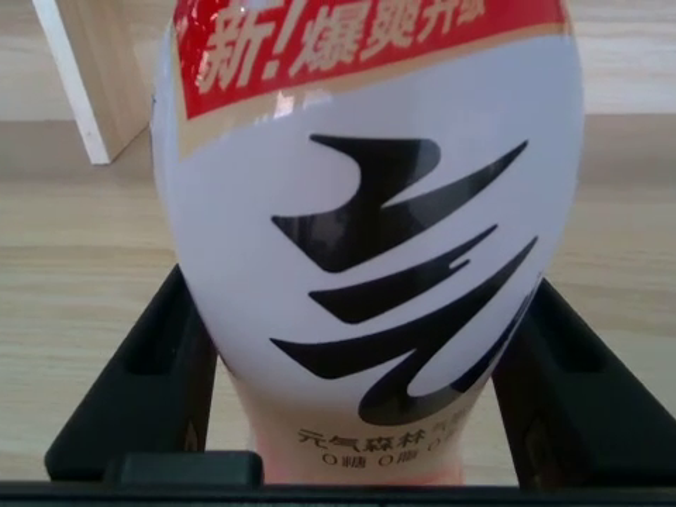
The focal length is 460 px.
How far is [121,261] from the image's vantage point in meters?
0.290

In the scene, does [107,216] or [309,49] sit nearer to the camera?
[309,49]

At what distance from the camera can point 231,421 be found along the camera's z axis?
0.657 ft

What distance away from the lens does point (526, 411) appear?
0.289 ft

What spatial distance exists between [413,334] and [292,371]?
2.1 cm

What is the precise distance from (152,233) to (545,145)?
0.294 metres

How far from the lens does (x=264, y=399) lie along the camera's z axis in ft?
0.282

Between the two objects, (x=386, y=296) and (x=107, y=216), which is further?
(x=107, y=216)

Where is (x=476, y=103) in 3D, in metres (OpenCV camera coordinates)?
(0.017, -0.019, 0.059)

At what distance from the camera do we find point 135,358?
82mm

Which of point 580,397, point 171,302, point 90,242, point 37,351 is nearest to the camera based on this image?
point 580,397

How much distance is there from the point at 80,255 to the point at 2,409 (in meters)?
0.115

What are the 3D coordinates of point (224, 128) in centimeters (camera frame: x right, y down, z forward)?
(-1.5, -1.7, 6.1)

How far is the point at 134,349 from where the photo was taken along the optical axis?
0.272 ft

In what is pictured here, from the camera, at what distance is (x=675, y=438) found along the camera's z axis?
6.9 cm

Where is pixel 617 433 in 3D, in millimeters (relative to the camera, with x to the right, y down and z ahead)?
(41, 26, 70)

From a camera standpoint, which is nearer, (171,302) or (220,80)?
(220,80)

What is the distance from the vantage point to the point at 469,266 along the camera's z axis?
6.9 cm

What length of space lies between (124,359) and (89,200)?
12.49 inches

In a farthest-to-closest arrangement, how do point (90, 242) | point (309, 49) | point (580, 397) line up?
point (90, 242) → point (580, 397) → point (309, 49)

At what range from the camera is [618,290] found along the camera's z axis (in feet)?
0.862

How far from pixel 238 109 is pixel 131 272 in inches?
9.90

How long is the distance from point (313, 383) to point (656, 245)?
0.960 feet
